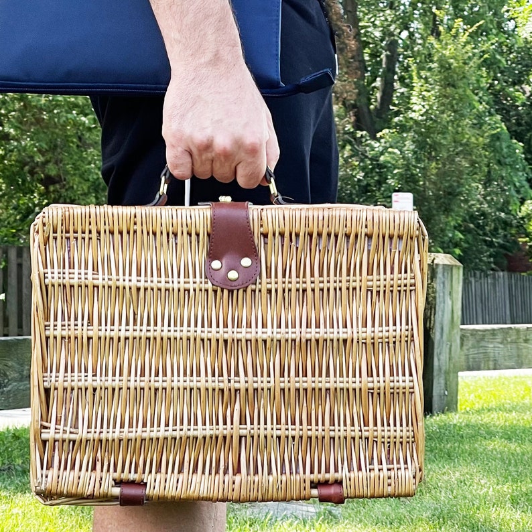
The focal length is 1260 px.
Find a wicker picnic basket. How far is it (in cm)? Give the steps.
Location: (226, 353)
Edges: (33, 358), (422, 345)
Apparent span = sqrt((422 - 33)^2 + (358 - 345)^2) = 389 px
Real span ≈ 37.0 cm
Distance from the camera = focal length * real span / apparent span = 1260 * 37.0 / 389 = 119.8 cm
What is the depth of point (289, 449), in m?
1.197
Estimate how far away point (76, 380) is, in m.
1.186
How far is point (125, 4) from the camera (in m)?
1.248
